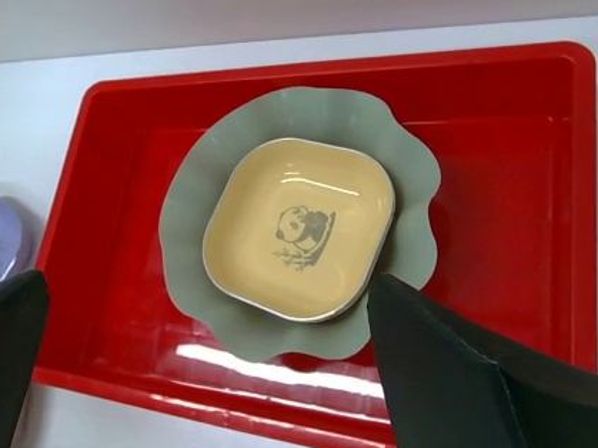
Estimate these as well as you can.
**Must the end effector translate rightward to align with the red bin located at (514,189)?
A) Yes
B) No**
A)

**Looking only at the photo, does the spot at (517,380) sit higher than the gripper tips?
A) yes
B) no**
B)

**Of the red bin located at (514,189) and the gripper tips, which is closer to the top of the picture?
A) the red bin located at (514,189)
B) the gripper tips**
A)

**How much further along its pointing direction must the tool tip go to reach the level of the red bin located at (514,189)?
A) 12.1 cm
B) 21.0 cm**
B)

